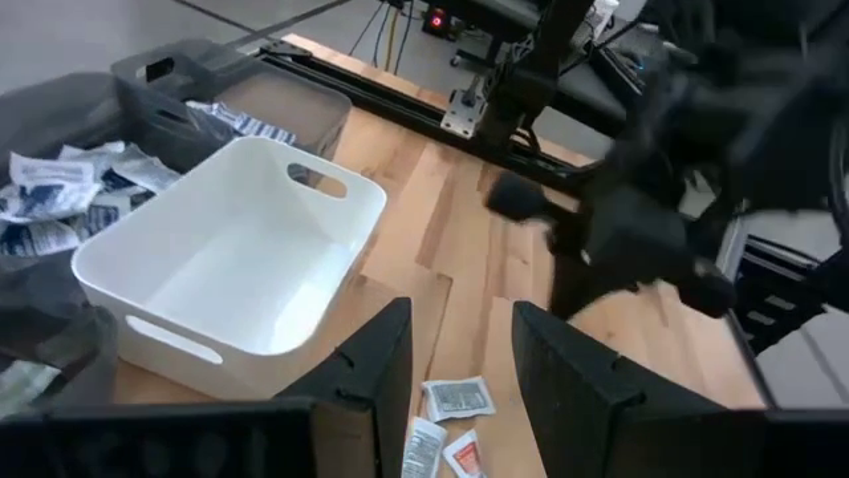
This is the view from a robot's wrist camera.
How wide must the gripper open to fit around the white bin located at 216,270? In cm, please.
about 15.4 cm
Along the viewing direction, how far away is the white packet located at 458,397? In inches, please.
about 13.3 in
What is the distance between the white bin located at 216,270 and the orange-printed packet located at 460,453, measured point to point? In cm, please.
about 24.0 cm
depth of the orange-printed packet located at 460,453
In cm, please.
about 30.8 cm
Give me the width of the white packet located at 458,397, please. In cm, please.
about 2.7 cm
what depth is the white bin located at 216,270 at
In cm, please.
about 35.2 cm
